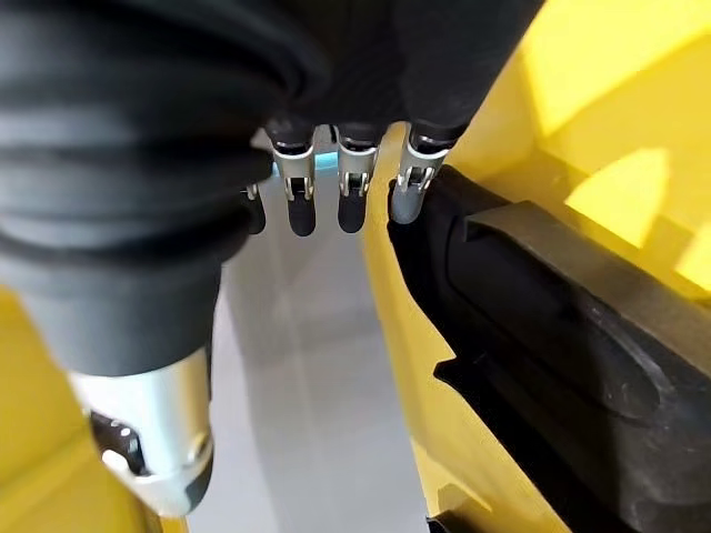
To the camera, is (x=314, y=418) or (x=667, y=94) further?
(x=314, y=418)

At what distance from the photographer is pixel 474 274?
23.8 centimetres

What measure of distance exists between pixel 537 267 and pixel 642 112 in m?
0.076

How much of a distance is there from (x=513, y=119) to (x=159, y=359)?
0.740 ft

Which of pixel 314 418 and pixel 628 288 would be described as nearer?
pixel 628 288

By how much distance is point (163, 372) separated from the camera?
0.217 ft

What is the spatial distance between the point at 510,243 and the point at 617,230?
0.045 metres

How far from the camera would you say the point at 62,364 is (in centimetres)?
6.3

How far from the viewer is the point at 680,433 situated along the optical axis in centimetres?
14.1

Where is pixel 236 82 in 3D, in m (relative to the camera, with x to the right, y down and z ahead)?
(-0.014, -0.028, 0.049)

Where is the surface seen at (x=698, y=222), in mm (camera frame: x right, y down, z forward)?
(140, -24, 136)

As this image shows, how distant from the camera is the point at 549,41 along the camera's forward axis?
6.79 inches

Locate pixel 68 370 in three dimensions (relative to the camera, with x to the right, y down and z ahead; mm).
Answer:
(-49, 16, 63)

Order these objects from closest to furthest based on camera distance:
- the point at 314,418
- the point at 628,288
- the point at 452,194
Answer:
the point at 628,288
the point at 452,194
the point at 314,418

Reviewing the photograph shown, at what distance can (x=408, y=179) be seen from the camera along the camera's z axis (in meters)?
0.142

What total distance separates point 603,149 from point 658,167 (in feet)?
0.082

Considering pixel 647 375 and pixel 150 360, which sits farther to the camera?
pixel 647 375

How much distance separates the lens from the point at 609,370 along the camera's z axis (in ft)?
0.532

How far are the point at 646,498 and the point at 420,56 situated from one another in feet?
0.715

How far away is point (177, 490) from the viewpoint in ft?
0.260

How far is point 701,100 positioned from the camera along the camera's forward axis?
12.4 cm

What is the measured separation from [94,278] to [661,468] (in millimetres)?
222

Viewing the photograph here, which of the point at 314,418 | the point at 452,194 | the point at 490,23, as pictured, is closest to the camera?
the point at 490,23
